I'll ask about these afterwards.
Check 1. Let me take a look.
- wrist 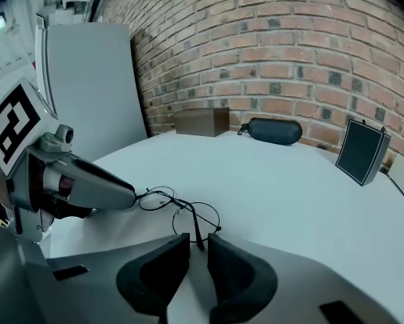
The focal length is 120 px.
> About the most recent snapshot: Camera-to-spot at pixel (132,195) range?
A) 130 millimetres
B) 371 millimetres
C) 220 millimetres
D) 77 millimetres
A
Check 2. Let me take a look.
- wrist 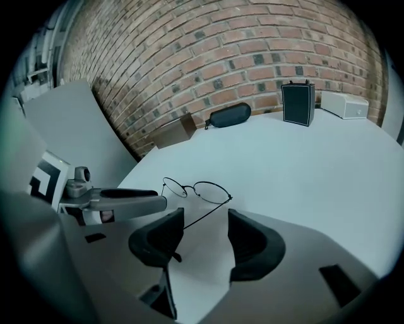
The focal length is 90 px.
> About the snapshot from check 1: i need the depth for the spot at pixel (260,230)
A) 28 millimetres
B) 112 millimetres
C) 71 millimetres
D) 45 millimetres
B
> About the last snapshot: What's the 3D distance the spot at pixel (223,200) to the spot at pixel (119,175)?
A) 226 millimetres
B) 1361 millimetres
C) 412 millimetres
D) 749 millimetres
D
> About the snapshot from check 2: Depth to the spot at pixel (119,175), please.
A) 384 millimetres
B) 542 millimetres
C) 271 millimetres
B
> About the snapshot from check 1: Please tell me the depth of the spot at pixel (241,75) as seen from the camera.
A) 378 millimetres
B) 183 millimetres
A
